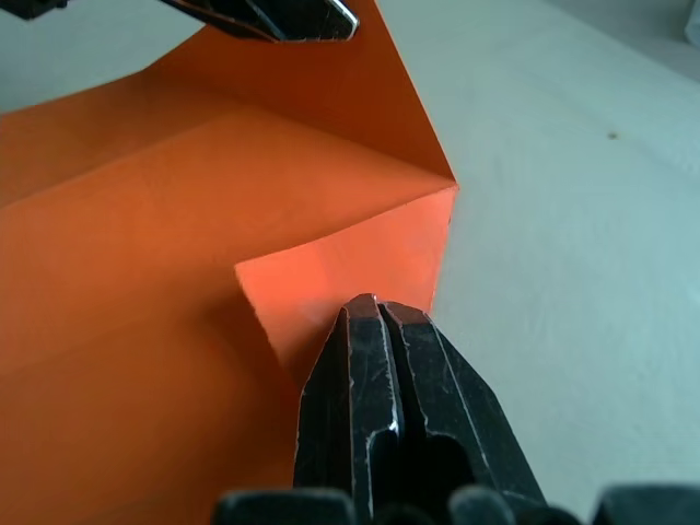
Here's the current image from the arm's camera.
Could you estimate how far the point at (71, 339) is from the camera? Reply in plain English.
10.1 cm.
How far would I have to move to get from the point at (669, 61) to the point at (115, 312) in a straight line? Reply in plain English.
That's roughly 23.8 cm.
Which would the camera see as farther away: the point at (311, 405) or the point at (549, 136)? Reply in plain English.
The point at (549, 136) sits farther back.
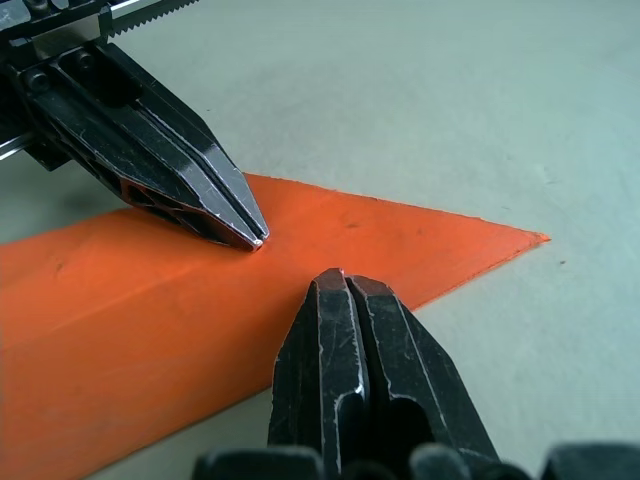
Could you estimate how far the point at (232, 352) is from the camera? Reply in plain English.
9.9 cm.
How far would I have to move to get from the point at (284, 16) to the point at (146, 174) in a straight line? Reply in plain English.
That's roughly 14.1 cm.
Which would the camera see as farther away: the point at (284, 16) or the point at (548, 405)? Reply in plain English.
The point at (284, 16) sits farther back.
